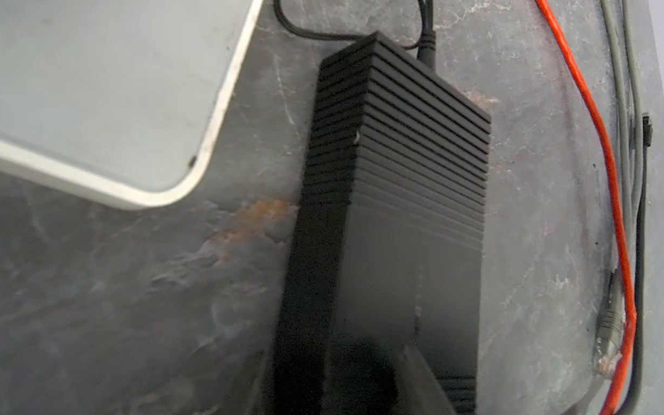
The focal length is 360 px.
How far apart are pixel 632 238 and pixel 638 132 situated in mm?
127

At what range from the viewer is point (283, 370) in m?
0.10

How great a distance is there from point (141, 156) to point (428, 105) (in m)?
0.09

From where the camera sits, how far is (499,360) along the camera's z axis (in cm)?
18.6

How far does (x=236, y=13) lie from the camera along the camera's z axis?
8.2cm

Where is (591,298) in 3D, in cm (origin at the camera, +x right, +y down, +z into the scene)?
(18.3, 5.9, 26.8)

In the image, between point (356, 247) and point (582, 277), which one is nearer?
point (356, 247)

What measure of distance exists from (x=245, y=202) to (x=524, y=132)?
0.19 metres

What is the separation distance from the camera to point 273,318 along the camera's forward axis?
110mm

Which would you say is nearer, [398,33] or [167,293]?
[167,293]

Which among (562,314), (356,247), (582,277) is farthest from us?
(582,277)

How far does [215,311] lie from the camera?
0.10 metres

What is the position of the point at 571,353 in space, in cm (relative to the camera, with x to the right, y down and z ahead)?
(14.9, 8.3, 23.9)

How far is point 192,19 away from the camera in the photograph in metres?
0.07

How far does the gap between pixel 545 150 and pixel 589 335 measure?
0.12m

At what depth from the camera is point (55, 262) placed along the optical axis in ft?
0.26

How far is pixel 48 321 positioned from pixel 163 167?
0.130 feet

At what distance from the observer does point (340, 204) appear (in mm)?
101

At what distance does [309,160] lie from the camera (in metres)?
0.12

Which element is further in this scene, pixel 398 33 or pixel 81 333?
pixel 398 33

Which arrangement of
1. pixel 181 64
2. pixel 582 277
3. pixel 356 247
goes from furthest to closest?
pixel 582 277 → pixel 356 247 → pixel 181 64

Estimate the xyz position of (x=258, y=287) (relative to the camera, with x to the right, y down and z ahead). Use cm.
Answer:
(-2.1, 2.1, 10.7)

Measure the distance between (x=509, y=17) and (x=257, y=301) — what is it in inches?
8.83
